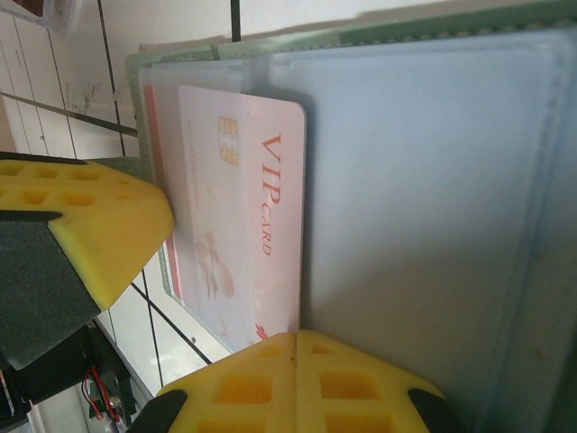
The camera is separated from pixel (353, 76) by 2.5 in.
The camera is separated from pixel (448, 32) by 2.2 in.
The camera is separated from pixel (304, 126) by 2.8 in.
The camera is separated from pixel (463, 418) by 2.6 in.
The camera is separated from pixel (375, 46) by 2.4 in.
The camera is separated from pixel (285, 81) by 3.0 in.
